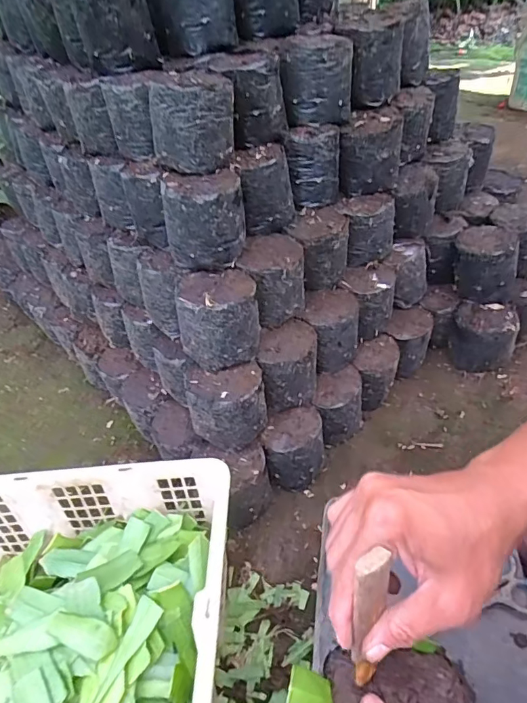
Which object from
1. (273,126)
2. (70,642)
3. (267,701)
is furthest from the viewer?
(273,126)

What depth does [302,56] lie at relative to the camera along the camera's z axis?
0.57 meters

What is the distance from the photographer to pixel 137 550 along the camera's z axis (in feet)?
1.63

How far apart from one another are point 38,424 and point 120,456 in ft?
0.57

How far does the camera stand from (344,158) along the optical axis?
65.6 cm

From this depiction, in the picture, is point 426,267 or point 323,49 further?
point 426,267

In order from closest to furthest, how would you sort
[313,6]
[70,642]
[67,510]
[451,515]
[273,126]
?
[451,515]
[70,642]
[67,510]
[273,126]
[313,6]

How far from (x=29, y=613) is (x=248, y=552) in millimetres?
255

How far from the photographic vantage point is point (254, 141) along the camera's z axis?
59.7 centimetres

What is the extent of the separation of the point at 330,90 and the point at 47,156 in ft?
1.55

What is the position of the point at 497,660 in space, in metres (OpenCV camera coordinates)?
(0.195, 0.258, 0.382)

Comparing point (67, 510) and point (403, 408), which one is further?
point (403, 408)

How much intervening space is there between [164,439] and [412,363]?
421mm

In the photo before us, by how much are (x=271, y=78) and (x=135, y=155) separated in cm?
19.7

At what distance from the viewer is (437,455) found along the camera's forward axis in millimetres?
669

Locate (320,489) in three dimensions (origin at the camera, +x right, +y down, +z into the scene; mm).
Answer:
(80, 193, 643)

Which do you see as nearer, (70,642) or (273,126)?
(70,642)

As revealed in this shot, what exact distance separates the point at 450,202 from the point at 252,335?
1.505ft

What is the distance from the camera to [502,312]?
732mm

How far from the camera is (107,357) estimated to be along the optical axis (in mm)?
762

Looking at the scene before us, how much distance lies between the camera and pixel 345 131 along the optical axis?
2.075 feet

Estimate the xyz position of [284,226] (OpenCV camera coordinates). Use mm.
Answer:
(29, -171, 627)

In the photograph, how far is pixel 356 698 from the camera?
29.6 cm
